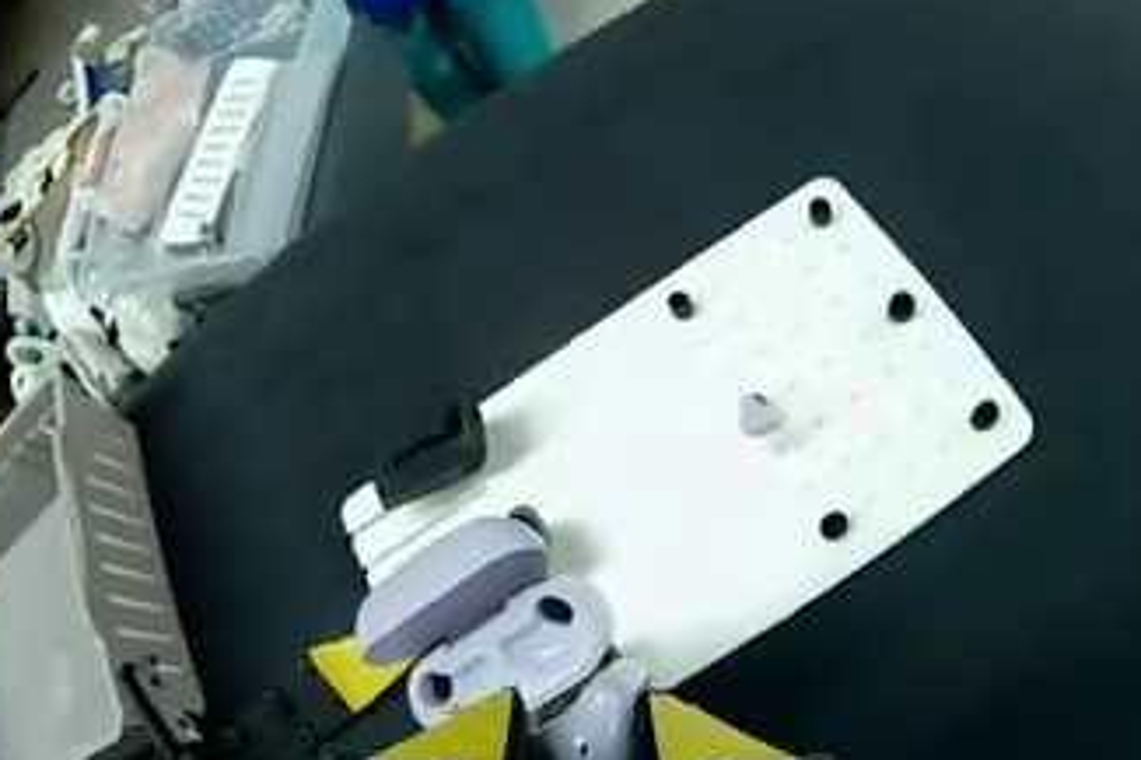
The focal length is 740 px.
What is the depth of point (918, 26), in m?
0.347
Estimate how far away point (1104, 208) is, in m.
0.289
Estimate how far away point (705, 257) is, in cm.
34.1
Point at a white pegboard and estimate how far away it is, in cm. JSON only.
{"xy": [691, 516], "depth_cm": 31.1}
